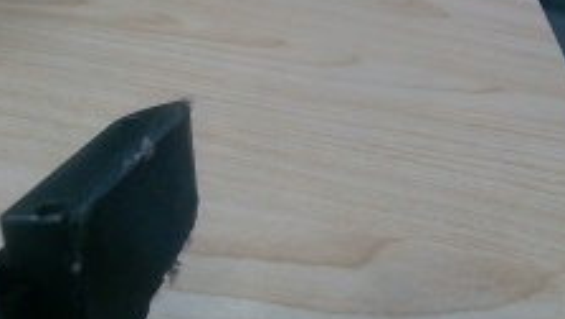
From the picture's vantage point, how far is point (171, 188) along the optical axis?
0.291 feet

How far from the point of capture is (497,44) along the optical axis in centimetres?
26.8

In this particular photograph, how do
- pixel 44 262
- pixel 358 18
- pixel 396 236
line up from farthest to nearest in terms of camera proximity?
pixel 358 18, pixel 396 236, pixel 44 262

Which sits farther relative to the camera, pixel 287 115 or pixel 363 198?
pixel 287 115

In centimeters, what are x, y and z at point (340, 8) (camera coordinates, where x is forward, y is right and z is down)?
(27.0, 2.9, -7.5)

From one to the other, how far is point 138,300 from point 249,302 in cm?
6.9

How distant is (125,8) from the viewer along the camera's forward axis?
0.791ft

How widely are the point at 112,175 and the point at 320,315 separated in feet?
0.29

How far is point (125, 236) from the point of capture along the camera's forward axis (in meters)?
0.08

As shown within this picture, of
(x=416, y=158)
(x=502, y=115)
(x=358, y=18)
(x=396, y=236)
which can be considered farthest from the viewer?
(x=358, y=18)

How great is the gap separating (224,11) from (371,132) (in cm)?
9.6

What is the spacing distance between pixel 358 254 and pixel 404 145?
0.06m

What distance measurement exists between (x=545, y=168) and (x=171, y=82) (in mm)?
145

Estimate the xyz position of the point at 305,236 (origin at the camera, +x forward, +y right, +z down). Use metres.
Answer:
(0.164, 0.007, 0.022)

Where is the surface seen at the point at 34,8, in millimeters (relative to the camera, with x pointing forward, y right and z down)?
(231, -99, -61)

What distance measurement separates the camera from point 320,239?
0.16 m

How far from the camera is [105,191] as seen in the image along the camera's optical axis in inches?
2.79

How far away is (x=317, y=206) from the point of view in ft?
0.57

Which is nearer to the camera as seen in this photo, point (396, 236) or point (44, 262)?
point (44, 262)

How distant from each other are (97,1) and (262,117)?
0.10 m

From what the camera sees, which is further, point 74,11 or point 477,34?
point 477,34

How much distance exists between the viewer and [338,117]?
20.7cm

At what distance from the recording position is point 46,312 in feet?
0.23
